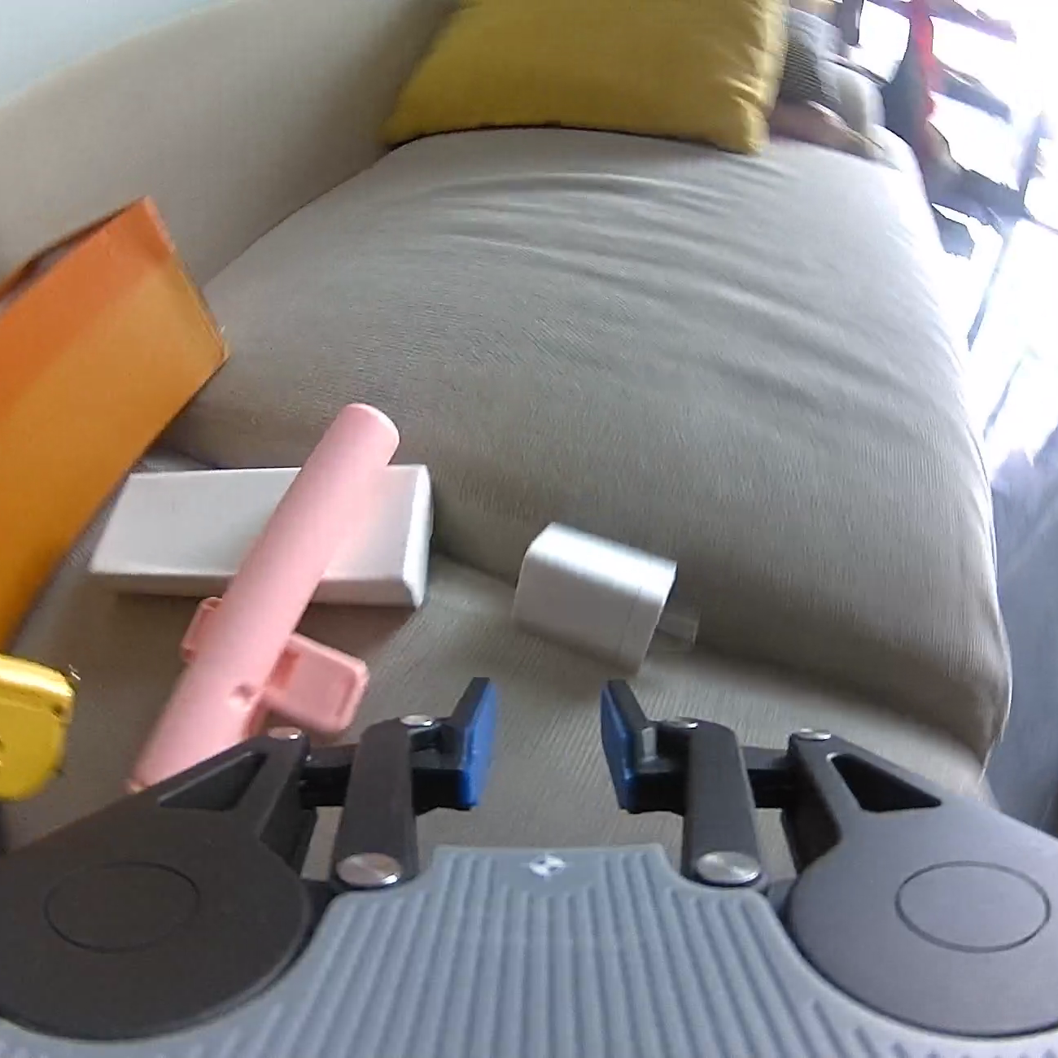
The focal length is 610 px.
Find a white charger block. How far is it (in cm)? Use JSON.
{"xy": [590, 592], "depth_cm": 19.3}
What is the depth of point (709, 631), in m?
0.21
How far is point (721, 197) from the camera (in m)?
0.33
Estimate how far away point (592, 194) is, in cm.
32.9
